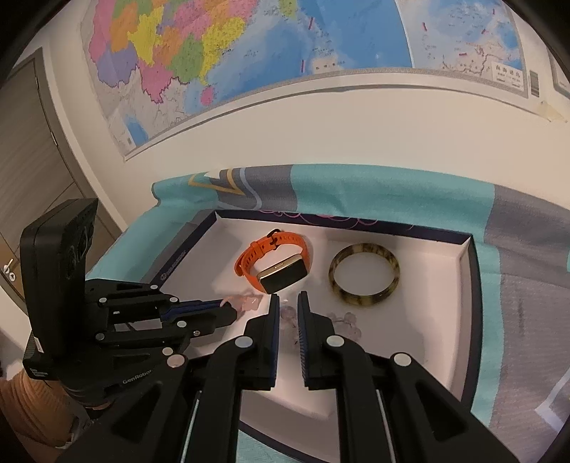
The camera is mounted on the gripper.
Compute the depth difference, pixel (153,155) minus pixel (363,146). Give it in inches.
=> 8.7 inches.
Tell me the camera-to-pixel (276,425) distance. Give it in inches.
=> 4.4 inches.
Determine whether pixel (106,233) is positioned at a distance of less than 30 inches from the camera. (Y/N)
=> N.
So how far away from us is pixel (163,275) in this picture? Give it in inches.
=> 8.8 inches.
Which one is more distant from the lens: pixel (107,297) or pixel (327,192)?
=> Pixel (327,192).
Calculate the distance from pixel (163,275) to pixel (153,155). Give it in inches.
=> 15.4 inches.
